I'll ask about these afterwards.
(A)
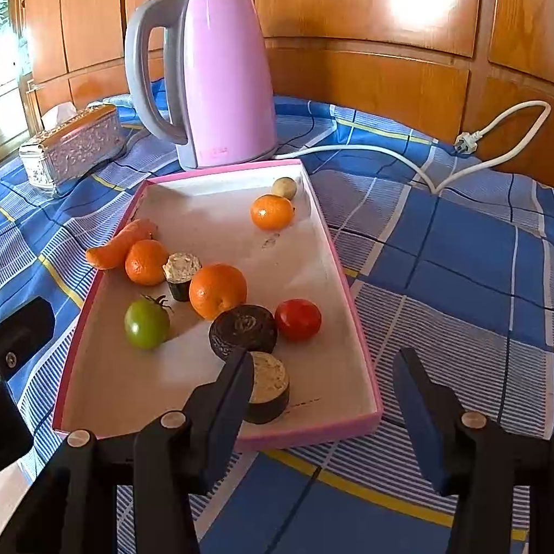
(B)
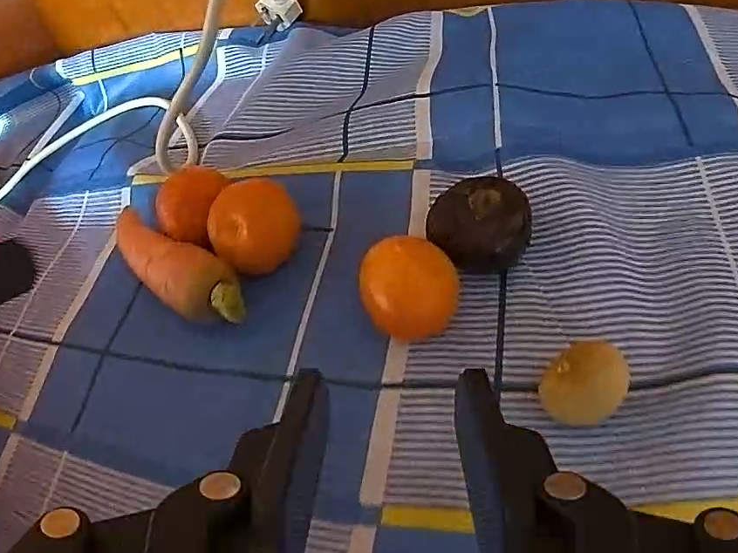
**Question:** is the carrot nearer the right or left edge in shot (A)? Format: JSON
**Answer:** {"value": "left"}

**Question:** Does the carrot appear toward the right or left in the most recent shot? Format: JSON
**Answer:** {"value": "left"}

